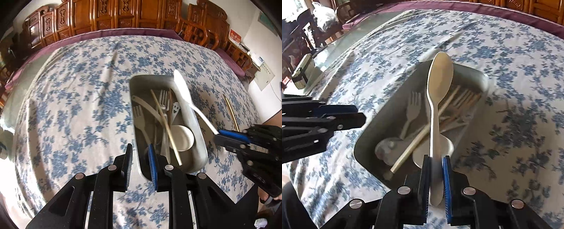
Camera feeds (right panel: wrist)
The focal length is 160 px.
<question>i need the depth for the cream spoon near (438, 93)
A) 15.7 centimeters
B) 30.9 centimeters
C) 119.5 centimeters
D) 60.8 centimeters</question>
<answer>A)</answer>
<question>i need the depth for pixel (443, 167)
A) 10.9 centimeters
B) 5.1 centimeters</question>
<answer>A)</answer>
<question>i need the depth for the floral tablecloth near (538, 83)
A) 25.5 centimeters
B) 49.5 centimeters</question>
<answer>A)</answer>
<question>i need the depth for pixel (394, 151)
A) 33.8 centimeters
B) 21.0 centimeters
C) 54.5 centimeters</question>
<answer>B)</answer>
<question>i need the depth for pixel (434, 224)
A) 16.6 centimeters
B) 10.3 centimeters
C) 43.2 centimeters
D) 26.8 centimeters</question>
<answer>A)</answer>
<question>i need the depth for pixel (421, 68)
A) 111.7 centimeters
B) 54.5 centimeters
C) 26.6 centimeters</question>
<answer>C)</answer>
